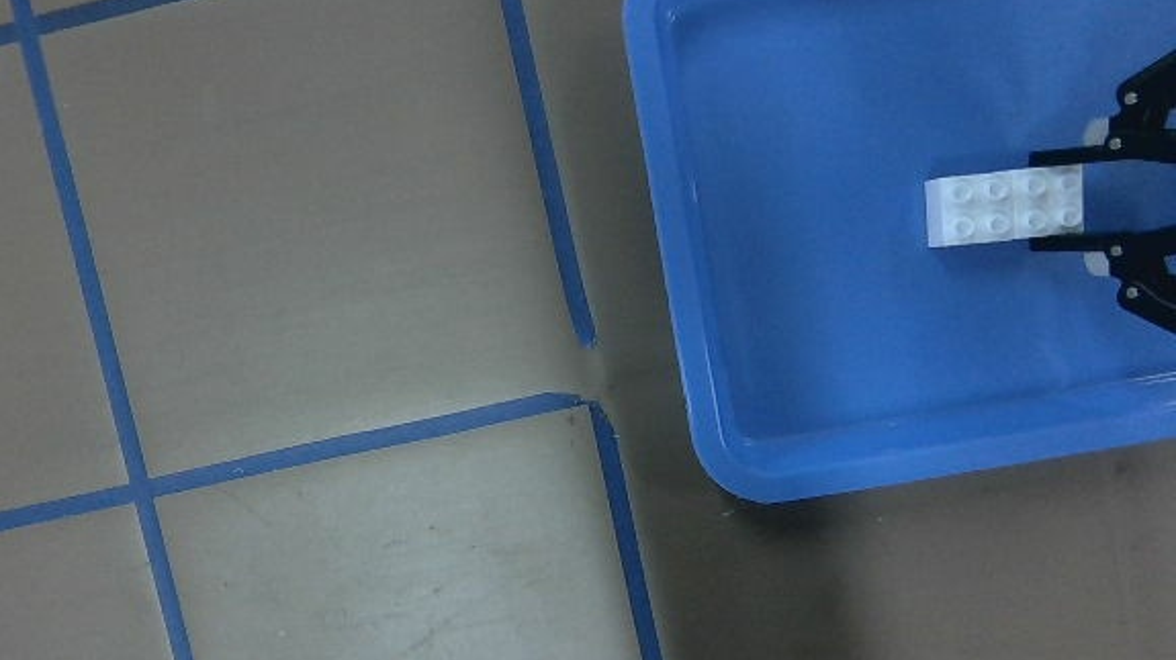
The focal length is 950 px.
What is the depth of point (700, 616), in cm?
48.2
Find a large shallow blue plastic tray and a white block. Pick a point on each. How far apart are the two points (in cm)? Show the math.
Large shallow blue plastic tray: pixel (837, 54), depth ~ 45.6 cm
White block: pixel (1015, 205), depth ~ 43.8 cm
Offset across the image ~ 10.8 cm
Depth offset = 45.6 - 43.8 = 1.8 cm
Straight-line distance = sqrt(offset across the image**2 + depth offset**2) = sqrt(10.8**2 + 1.8**2) = 10.9 cm
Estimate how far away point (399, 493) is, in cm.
48.3
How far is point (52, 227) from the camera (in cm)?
48.0
